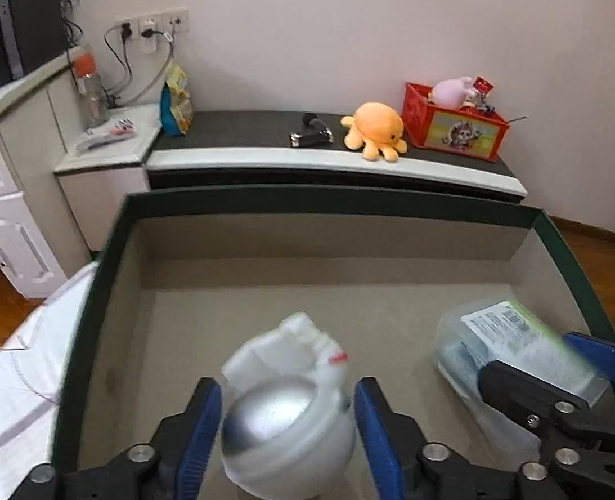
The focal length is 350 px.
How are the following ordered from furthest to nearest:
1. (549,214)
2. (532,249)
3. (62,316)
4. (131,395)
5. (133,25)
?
(549,214), (133,25), (532,249), (62,316), (131,395)

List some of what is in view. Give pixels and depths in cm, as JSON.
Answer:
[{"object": "silvery dome", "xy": [287, 433], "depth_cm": 9.6}, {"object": "red crate", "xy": [453, 124], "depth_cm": 99.1}]

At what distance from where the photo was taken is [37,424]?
0.127 metres

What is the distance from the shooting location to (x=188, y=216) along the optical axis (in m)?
0.190

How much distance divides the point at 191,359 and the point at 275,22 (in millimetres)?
1100

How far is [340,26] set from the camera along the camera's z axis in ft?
3.132

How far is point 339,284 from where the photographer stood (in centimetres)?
21.2

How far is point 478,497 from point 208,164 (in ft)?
3.001

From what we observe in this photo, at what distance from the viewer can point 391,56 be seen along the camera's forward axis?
3.380 feet

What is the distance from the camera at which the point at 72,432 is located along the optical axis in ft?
0.312

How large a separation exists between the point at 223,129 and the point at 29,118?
0.593 metres

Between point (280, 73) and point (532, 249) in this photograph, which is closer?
point (532, 249)

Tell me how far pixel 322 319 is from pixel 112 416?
12.4 centimetres

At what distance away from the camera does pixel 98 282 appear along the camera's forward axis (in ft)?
0.455

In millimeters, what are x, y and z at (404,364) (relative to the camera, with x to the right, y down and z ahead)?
(54, 61, 179)

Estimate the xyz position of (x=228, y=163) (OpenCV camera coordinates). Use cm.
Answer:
(-20.3, -23.1, 88.0)

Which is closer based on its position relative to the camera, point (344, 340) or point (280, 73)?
point (344, 340)

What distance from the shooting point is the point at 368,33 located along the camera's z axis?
3.186 ft
